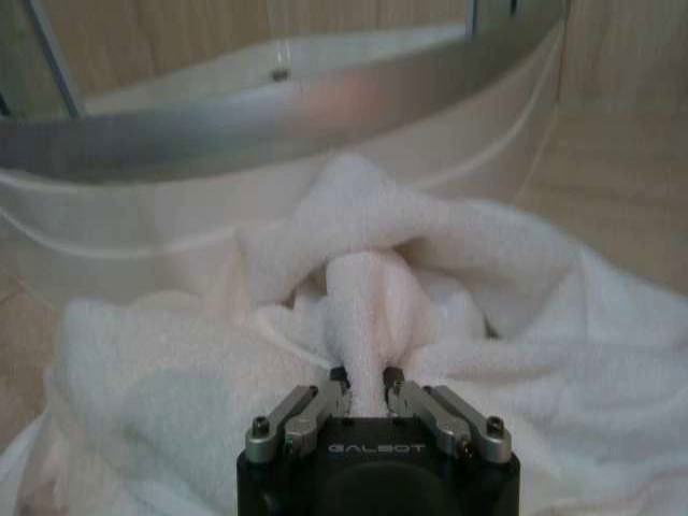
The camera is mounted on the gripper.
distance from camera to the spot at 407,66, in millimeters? 224
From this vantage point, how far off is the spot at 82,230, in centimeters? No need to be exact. 40
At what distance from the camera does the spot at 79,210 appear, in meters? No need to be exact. 0.39
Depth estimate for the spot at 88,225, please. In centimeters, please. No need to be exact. 39
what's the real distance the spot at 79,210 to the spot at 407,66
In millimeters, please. 378
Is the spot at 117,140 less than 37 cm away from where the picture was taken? yes
